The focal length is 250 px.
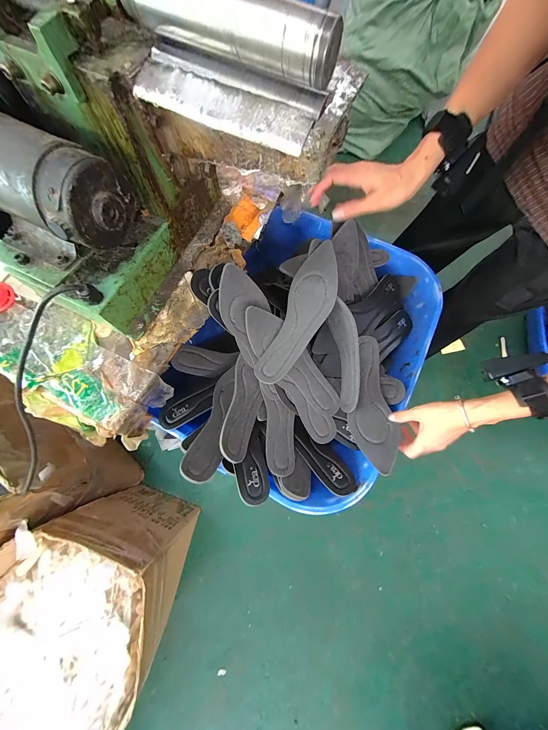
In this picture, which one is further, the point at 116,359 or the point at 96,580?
the point at 96,580

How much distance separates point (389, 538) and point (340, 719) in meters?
0.507

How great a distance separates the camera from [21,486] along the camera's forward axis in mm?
473

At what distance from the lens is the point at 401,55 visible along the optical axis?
1.067 m

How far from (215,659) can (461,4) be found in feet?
7.975

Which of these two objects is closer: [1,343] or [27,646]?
[1,343]

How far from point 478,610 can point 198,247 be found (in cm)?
138.5

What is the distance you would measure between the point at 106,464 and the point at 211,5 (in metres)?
0.891

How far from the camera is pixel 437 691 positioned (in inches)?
31.96

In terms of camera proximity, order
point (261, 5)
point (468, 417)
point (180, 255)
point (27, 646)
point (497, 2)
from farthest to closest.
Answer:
point (497, 2), point (27, 646), point (180, 255), point (468, 417), point (261, 5)

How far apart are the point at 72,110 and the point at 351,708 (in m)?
1.468

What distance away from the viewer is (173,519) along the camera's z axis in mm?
740

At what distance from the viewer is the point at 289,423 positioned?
0.486 meters

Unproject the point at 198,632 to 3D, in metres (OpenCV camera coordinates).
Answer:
(-0.236, 0.837, 0.798)

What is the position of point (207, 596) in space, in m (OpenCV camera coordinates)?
(-0.213, 0.749, 0.824)

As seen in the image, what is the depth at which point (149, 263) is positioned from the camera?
1.187 feet

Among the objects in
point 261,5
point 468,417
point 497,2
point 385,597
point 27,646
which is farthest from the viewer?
point 497,2

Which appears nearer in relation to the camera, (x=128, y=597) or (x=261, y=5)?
(x=261, y=5)

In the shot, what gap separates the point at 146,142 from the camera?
27.5cm

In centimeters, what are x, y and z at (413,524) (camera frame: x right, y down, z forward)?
(48.6, 55.5, 88.7)

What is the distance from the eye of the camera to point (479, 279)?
56.9 centimetres

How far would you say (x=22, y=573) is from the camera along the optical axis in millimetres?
544

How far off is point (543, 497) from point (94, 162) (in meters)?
1.509
